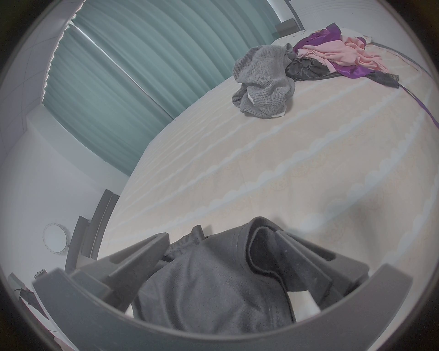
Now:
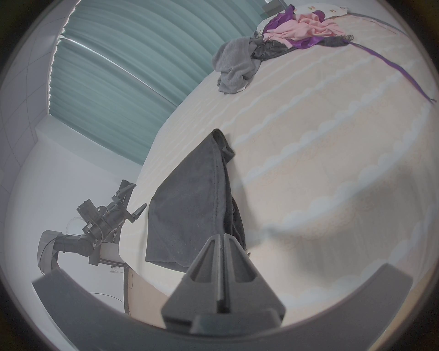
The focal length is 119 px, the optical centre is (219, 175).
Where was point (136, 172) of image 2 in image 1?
[121, 183]
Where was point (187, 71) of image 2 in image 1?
[189, 82]
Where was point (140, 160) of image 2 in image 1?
[127, 170]
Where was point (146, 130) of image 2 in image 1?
[137, 140]
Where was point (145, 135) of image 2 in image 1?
[136, 145]
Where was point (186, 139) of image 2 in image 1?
[185, 174]
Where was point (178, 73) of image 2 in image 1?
[179, 83]
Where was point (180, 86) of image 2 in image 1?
[179, 97]
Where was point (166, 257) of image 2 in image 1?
out of view
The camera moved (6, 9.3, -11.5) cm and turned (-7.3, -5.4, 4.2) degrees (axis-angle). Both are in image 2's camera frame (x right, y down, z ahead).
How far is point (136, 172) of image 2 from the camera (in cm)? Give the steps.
In image 1: (121, 183)
Lens distortion: too large to triangulate
Depth by eye ≈ 221.5 cm
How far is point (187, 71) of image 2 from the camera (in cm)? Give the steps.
In image 1: (189, 82)
Lens distortion: too large to triangulate
Depth by eye ≈ 108.6 cm
